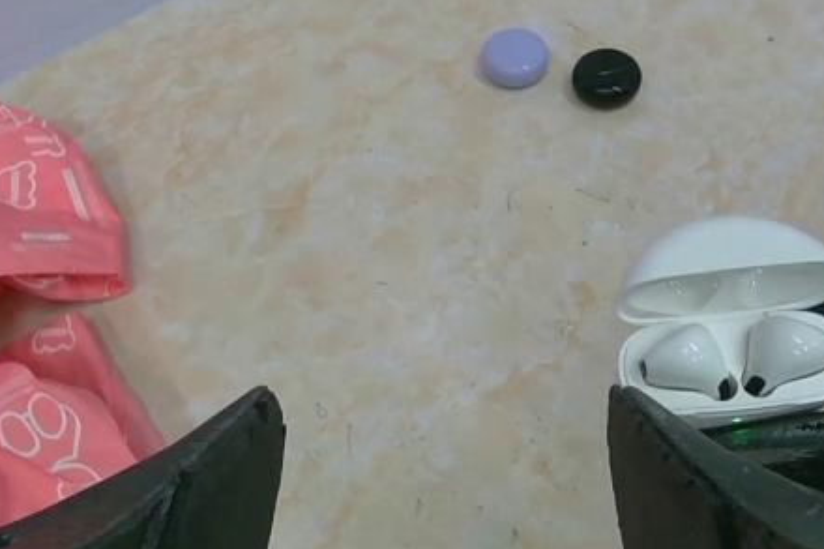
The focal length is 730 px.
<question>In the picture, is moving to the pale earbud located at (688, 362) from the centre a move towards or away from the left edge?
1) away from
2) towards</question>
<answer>1) away from</answer>
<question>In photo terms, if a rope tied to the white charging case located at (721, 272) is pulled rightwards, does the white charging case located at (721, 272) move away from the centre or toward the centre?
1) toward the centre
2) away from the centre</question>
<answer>2) away from the centre</answer>
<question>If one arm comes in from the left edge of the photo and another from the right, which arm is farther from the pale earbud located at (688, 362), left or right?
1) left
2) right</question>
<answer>1) left</answer>
